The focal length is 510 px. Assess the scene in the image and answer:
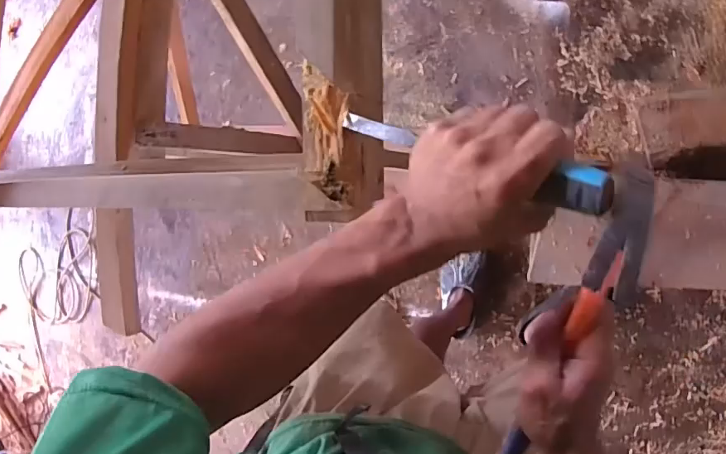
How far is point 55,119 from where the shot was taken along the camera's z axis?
5.574ft

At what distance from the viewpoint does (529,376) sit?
0.338 meters

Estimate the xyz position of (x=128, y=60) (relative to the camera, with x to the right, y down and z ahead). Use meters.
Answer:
(-0.329, -0.233, 0.634)

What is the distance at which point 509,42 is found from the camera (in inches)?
48.22

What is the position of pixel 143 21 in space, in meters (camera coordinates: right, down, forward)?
(-0.315, -0.295, 0.640)

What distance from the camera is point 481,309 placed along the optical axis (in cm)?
130.6

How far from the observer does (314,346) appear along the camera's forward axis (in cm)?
34.9

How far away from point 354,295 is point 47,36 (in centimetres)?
42.1

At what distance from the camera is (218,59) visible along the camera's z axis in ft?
4.960

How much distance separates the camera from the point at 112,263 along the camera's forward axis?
2.169ft

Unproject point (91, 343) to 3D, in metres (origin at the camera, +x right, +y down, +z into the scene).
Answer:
(-1.061, 0.453, 1.750)

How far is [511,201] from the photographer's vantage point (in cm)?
28.9

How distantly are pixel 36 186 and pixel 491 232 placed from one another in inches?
19.69

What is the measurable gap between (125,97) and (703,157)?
123.0cm

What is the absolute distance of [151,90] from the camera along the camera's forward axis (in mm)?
680
